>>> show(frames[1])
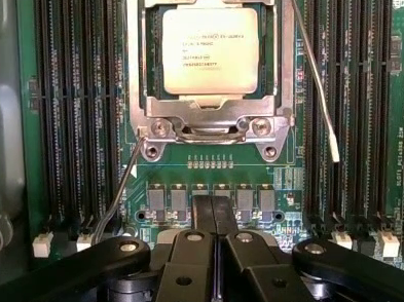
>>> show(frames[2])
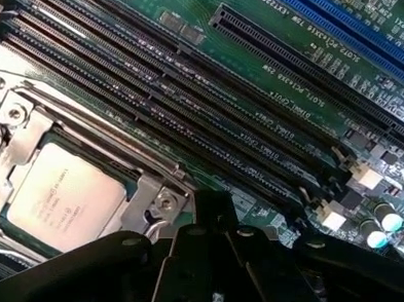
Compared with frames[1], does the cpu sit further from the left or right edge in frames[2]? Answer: Right
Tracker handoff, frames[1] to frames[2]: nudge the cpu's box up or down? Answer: Down
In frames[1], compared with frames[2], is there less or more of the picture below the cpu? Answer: More
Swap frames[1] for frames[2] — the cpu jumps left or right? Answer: Left
